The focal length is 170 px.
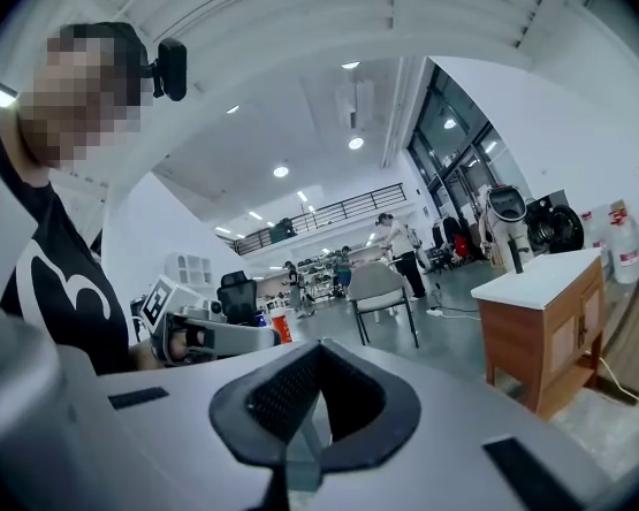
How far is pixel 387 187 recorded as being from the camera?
6.62 m

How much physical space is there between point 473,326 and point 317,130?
21.443ft

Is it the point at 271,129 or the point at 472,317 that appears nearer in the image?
the point at 472,317

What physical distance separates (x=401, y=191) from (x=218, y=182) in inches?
289.67

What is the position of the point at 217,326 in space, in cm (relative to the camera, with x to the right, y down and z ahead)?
(-10.6, 7.3, 15.7)

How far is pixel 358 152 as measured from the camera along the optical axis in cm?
632.6

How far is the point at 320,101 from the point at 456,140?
384.2cm

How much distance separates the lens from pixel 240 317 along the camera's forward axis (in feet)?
6.29

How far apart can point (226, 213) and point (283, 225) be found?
8.546 feet

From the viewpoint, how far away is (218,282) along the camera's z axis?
375.8 centimetres

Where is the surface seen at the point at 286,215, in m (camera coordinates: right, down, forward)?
(-1.479, -1.758, 7.481)

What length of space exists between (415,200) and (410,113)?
3.06 metres

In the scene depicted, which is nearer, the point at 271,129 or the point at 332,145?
the point at 271,129

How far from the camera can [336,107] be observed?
4349mm

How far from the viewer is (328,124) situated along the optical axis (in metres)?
4.98

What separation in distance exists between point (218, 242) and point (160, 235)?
1841 millimetres

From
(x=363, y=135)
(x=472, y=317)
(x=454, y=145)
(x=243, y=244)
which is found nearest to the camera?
(x=472, y=317)

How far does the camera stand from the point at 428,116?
142.68 inches

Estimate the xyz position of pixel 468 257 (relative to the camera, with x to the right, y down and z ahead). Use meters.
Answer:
(3.940, 0.049, 3.756)

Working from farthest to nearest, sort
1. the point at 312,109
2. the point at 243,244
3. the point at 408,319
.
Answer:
the point at 243,244
the point at 312,109
the point at 408,319

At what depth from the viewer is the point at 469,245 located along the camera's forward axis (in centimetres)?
375.7

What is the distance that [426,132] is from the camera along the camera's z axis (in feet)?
13.42

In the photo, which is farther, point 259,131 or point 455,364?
point 259,131
